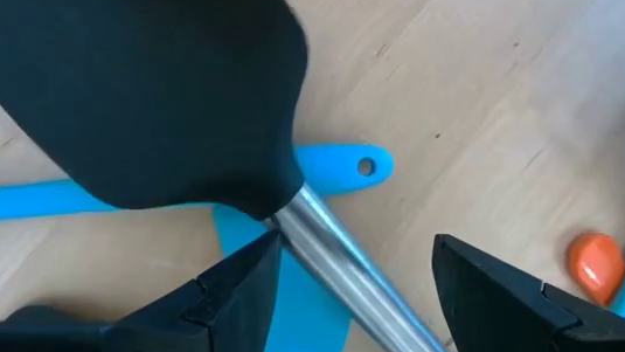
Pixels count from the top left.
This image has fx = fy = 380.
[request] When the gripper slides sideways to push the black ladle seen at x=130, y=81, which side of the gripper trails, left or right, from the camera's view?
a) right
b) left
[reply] a
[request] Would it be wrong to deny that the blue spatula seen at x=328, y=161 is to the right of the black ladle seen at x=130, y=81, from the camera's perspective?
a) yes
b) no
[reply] a
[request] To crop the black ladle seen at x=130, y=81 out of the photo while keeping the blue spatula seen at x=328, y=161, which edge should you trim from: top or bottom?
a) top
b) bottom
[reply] a
